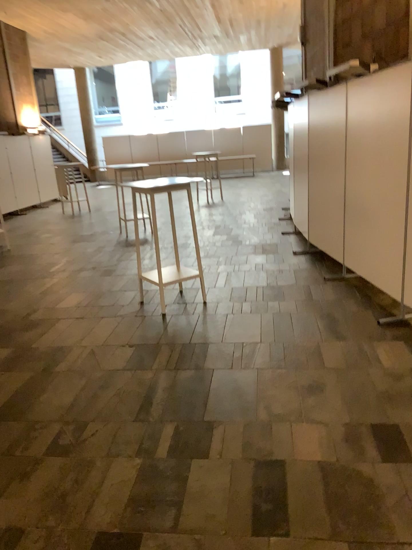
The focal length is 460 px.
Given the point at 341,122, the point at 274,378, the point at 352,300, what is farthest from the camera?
the point at 341,122

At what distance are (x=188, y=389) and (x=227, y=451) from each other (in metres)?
0.65

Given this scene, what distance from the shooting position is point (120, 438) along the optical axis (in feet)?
8.03

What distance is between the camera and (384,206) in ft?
12.1

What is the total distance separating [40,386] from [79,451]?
828 mm

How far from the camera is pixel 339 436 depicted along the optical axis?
232 centimetres

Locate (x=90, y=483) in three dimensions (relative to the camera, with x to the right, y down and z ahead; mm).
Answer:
(-537, 1001, 2139)

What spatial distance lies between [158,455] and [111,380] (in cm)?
88

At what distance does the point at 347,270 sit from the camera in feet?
15.6

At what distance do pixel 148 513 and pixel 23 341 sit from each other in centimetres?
229

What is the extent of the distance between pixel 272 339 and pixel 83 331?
5.27ft

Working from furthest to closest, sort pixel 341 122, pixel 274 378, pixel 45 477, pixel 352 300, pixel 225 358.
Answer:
1. pixel 341 122
2. pixel 352 300
3. pixel 225 358
4. pixel 274 378
5. pixel 45 477

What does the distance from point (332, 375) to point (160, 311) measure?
70.5 inches

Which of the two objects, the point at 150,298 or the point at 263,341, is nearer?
the point at 263,341

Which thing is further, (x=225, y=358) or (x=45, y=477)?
(x=225, y=358)

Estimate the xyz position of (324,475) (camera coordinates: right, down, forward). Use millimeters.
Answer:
(538, 930, 2070)

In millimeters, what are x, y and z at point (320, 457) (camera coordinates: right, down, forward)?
(547, 898, 2182)

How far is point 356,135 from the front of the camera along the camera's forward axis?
13.6 feet

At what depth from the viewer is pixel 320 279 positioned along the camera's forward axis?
15.3 ft

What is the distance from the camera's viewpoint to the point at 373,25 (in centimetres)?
391

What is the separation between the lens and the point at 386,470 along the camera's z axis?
2.07 meters

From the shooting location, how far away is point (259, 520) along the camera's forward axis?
6.10ft

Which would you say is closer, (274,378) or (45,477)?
(45,477)
